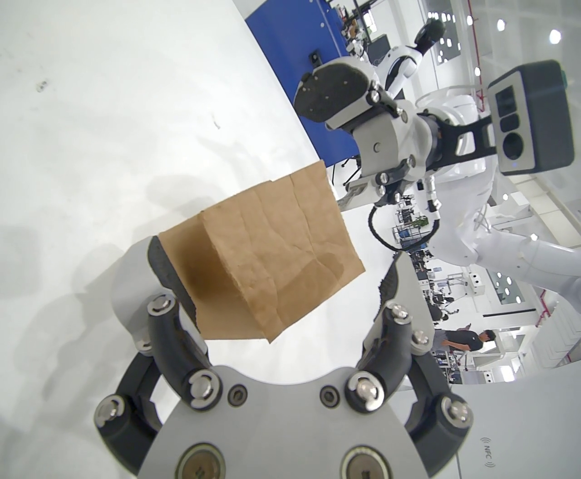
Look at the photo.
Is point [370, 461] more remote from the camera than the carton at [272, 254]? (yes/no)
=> no
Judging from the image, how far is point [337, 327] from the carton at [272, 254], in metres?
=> About 0.336 m apart.
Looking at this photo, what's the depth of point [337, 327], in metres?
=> Approximately 0.406 m.
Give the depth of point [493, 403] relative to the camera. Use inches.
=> 12.4 in or so.
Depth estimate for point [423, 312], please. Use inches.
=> 3.3 in.
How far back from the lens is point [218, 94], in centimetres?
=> Point [218, 94] sits about 27.4 cm away.
